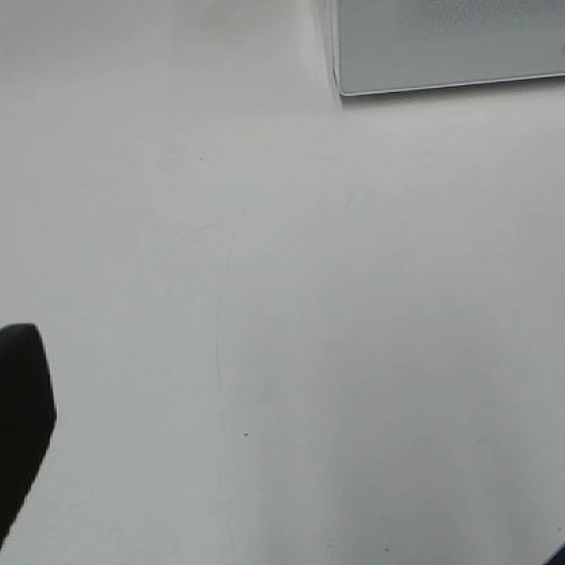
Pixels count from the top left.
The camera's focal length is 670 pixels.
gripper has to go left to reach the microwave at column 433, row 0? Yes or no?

no

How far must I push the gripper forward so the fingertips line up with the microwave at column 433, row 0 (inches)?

roughly 15.3 inches

